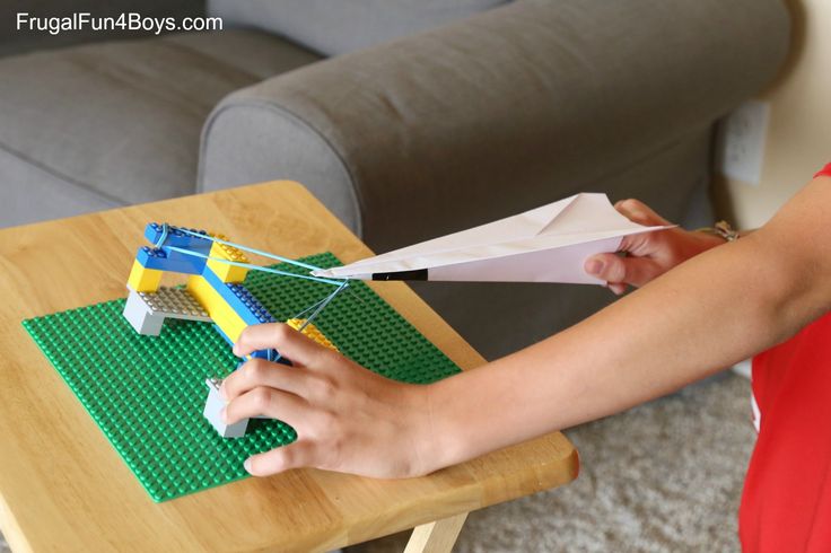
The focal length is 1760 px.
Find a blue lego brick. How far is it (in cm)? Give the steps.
Location: (239, 299)
Edges: (203, 271), (276, 322)
Apparent span = sqrt((276 - 203)^2 + (322 - 271)^2) = 89 px
Real span: about 6.3 cm
Distance = focal length * real span / apparent span = 1760 * 6.3 / 89 = 124.6 cm
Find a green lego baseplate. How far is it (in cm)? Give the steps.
Location: (192, 354)
Edges: (80, 398), (419, 334)
Apparent span = sqrt((419 - 80)^2 + (398 - 334)^2) = 345 px
Real span: about 24.5 cm
Distance = focal length * real span / apparent span = 1760 * 24.5 / 345 = 125.0 cm
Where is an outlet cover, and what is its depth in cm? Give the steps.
Location: (743, 142)
Edges: (736, 180), (751, 101)
Apparent span = sqrt((751 - 736)^2 + (180 - 101)^2) = 80 px
Real span: about 10.8 cm
Distance = focal length * real span / apparent span = 1760 * 10.8 / 80 = 237.6 cm
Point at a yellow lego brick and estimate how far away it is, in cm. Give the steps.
Location: (216, 307)
Edges: (191, 277), (238, 338)
Apparent span = sqrt((238 - 191)^2 + (338 - 277)^2) = 77 px
Real span: about 5.6 cm
Distance = focal length * real span / apparent span = 1760 * 5.6 / 77 = 128.0 cm
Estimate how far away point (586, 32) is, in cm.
199.3
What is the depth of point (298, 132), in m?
1.74
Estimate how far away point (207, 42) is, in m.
2.45
